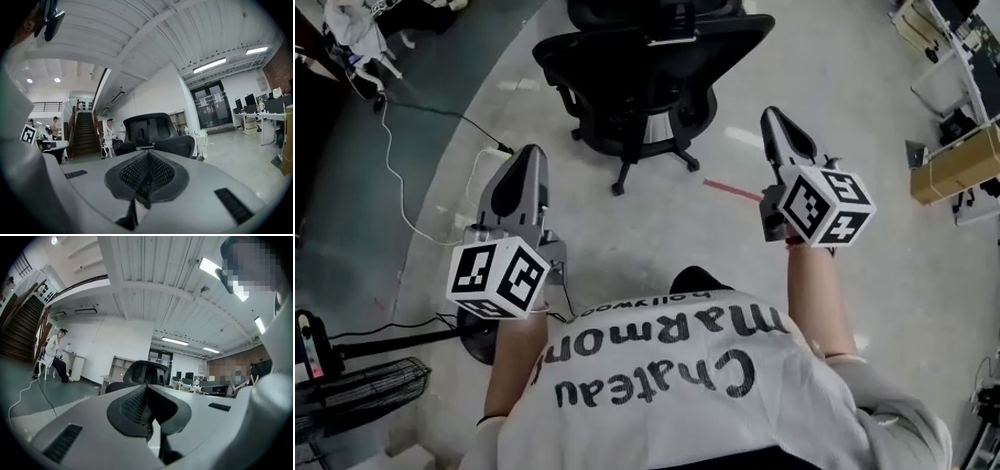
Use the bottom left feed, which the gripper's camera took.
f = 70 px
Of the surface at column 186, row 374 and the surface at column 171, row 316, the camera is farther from the surface at column 186, row 374.
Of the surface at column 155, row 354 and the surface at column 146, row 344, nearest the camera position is the surface at column 146, row 344.
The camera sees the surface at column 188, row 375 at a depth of 2.75m.
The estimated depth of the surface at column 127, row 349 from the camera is 2.04m.
